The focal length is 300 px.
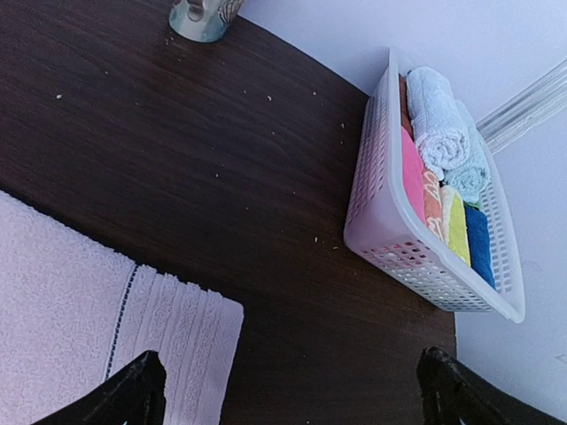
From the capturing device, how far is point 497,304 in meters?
0.222

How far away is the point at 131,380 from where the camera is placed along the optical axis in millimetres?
70

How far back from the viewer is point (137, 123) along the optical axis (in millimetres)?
224

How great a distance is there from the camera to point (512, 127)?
424mm

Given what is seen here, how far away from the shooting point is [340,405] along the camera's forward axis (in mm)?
213

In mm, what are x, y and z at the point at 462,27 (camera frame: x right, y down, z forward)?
(263, -275, 342)

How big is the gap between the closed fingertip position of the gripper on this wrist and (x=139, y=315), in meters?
0.122

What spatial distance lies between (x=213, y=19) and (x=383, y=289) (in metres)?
0.349

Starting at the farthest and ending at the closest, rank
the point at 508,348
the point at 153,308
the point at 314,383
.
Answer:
the point at 508,348 → the point at 314,383 → the point at 153,308

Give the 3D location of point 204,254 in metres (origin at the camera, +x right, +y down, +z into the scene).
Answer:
(-0.061, 0.032, 0.212)

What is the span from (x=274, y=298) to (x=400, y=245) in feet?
0.362

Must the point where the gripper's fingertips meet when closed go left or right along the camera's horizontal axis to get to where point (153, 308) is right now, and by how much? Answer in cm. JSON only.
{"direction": "left", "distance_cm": 8.8}

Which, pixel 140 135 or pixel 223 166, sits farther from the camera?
pixel 223 166

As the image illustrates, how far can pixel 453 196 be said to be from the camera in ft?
1.068

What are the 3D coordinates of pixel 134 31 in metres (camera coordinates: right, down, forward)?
(-0.171, -0.199, 0.263)

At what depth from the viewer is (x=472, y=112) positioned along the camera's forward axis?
46.2 centimetres

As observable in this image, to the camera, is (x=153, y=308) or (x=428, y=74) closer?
(x=153, y=308)

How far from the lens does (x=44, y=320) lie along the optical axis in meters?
0.131

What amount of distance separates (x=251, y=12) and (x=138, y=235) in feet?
1.213

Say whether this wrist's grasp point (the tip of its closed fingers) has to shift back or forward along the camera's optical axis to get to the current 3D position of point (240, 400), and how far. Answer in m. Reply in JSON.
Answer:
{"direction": "forward", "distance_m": 0.085}

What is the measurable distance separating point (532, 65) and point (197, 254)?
1.879 ft

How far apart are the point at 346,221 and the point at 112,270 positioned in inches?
8.35

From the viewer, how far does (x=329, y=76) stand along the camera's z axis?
17.08 inches

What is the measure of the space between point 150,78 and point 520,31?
0.523 metres

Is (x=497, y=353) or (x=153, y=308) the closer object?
(x=153, y=308)

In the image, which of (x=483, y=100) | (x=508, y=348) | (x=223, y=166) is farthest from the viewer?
(x=483, y=100)

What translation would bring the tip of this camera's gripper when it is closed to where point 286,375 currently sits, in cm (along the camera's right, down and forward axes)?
(-0.3, 7.0, 11.1)
